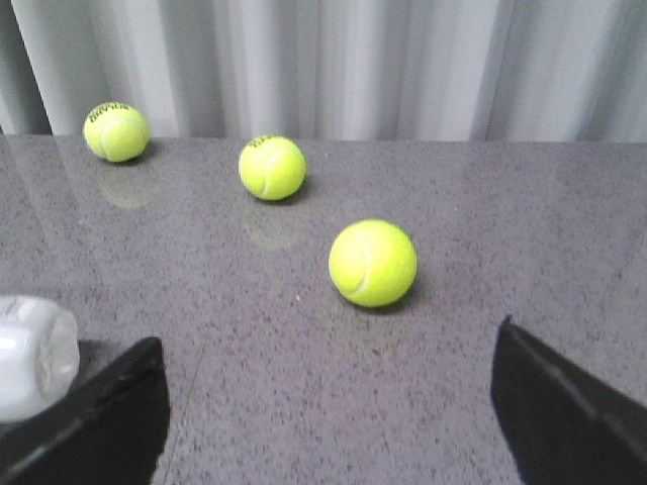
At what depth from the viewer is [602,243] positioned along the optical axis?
1.535 feet

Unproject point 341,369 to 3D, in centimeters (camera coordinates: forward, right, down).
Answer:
(34.1, 1.0, 9.4)

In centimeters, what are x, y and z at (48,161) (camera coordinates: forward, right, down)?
(61.0, -34.1, -8.7)

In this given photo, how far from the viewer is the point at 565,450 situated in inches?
3.37

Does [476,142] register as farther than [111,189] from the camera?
Yes

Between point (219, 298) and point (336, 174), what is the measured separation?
241 mm

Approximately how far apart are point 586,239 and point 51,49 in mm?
631

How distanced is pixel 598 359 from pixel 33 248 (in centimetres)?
47.8

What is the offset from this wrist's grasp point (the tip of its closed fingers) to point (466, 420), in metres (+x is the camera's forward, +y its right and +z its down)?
(0.191, 0.085, 0.085)

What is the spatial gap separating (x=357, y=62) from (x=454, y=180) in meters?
0.191

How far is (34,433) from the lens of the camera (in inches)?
3.00

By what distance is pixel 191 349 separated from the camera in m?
0.355

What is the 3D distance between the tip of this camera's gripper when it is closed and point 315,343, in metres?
0.248

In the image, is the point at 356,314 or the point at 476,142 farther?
the point at 476,142

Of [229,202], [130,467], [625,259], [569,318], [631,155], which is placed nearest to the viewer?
[130,467]

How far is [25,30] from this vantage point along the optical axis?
58.3 cm

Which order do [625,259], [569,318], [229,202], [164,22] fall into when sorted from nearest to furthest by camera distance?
[569,318] → [625,259] → [229,202] → [164,22]

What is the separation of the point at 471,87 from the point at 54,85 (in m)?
0.522

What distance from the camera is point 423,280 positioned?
0.421 meters

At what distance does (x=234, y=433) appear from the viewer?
30.0 centimetres

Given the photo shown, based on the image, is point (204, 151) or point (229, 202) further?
point (204, 151)

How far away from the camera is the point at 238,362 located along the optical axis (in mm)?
345

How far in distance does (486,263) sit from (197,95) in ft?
1.396

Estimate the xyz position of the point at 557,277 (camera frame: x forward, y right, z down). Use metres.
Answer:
(0.426, 0.197, 0.039)

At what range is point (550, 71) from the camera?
633 millimetres

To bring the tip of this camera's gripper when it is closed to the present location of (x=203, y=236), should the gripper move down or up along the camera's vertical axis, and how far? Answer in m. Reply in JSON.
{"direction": "up", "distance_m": 0.027}

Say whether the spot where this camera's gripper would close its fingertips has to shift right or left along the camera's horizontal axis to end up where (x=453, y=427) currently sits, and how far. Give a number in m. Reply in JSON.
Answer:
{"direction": "right", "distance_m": 0.076}
